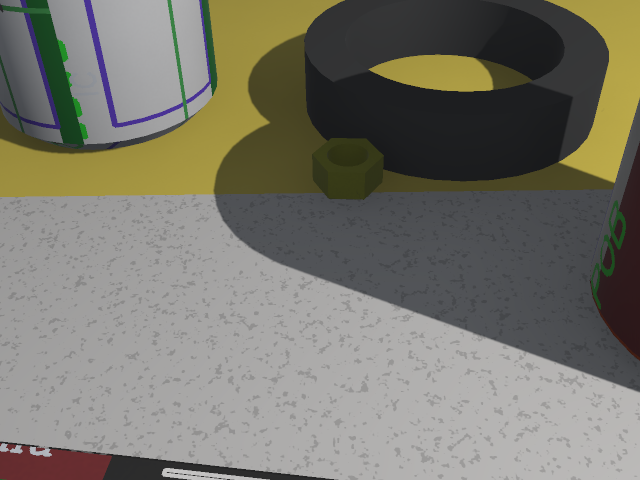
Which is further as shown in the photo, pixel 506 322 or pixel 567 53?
pixel 567 53

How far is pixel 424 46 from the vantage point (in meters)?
0.301

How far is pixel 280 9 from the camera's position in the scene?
34.2 centimetres

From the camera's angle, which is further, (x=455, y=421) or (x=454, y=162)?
(x=454, y=162)

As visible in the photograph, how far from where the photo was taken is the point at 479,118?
219 millimetres

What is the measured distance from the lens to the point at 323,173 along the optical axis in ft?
0.737

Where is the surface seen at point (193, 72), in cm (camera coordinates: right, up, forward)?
(-4.3, 5.7, 25.0)

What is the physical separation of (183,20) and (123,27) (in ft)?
0.072

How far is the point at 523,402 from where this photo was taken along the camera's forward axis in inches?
6.57

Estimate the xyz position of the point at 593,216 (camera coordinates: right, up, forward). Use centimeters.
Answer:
(8.1, 0.7, 21.9)

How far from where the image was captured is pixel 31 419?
0.165 m

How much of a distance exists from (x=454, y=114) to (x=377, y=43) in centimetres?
8.4

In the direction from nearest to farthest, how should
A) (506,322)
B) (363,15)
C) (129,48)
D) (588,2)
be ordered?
(506,322), (129,48), (363,15), (588,2)

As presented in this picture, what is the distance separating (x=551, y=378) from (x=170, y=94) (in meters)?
0.150

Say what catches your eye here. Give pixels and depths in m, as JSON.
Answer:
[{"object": "nut", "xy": [344, 177], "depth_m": 0.222}]

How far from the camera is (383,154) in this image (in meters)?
0.236

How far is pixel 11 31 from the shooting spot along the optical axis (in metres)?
0.221

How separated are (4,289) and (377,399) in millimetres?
105
